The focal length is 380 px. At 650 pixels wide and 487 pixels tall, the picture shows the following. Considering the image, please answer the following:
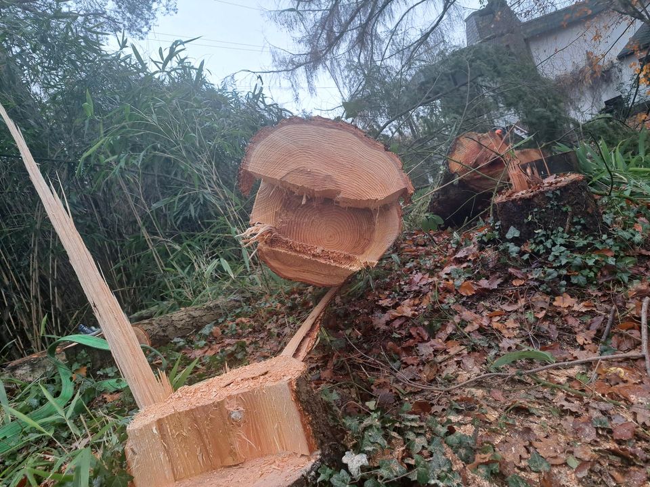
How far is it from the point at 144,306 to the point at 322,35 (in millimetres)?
3789

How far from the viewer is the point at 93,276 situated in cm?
120

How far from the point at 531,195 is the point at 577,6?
4.32 m

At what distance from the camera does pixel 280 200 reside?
1.76 metres

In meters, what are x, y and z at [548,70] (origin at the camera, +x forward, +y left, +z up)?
(4.86, -2.88, 2.23)

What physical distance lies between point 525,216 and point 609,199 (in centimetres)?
65

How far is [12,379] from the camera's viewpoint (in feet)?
6.15

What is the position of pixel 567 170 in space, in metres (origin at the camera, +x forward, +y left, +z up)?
(2.78, -1.78, 0.54)

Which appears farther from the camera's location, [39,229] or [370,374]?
[39,229]

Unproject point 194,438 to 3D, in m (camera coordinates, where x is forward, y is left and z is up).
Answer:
(0.99, 0.34, -0.51)

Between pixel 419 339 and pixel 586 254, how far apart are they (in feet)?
3.24

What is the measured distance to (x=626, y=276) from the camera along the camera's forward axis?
1.80 meters

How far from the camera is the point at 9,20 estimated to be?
2.61 metres

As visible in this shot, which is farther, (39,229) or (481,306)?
(39,229)

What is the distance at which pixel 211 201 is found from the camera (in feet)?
9.93

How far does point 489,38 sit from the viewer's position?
15.5 ft

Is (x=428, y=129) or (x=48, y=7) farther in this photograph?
(x=428, y=129)

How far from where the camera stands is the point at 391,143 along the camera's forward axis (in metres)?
3.87

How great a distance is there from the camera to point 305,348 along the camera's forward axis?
158cm

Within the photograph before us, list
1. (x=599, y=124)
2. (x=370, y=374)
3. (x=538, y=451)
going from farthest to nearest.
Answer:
(x=599, y=124), (x=370, y=374), (x=538, y=451)

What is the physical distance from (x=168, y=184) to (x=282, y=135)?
1814 mm

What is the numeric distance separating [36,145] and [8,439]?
210 cm

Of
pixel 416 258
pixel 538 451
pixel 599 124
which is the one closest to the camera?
pixel 538 451
